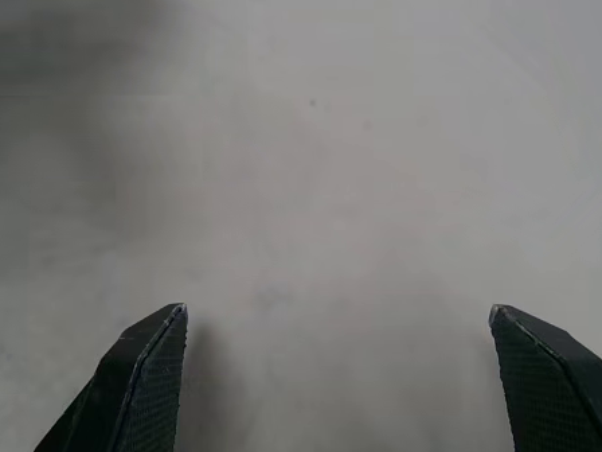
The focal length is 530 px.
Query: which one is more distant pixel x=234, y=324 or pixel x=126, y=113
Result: pixel x=126, y=113
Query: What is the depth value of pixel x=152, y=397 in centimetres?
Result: approx. 7.6 cm
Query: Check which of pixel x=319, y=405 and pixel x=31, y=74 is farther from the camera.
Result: pixel x=31, y=74
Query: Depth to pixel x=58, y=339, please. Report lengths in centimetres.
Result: approx. 10.5 cm
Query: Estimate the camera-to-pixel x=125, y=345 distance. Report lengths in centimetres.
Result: approx. 8.1 cm
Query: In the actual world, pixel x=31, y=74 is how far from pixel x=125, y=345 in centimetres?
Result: approx. 8.8 cm
